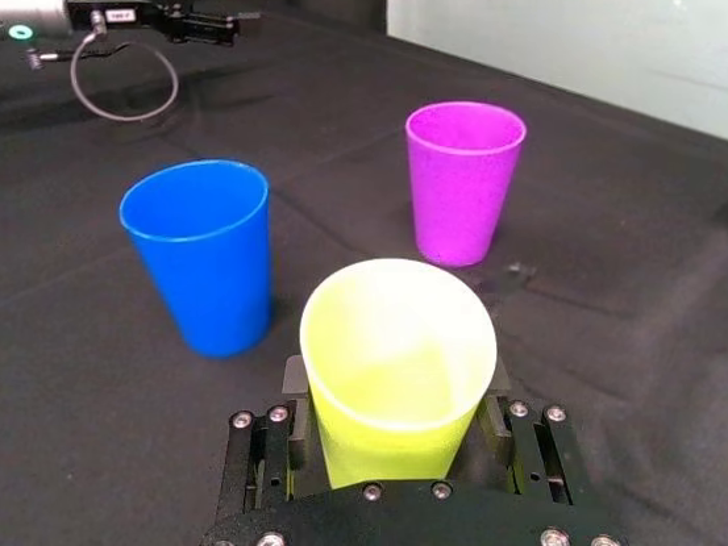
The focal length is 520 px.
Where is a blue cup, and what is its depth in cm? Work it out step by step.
Pixel: (195, 216)
Edges: (192, 162), (199, 353)
Apparent size = sqrt((199 - 192)^2 + (353 - 162)^2) = 191 px
Actual size: about 9.3 cm
Depth = focal length * actual size / apparent size = 520 * 9.3 / 191 = 25.3 cm
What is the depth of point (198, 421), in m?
0.228
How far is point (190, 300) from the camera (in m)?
0.226
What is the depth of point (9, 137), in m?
0.461
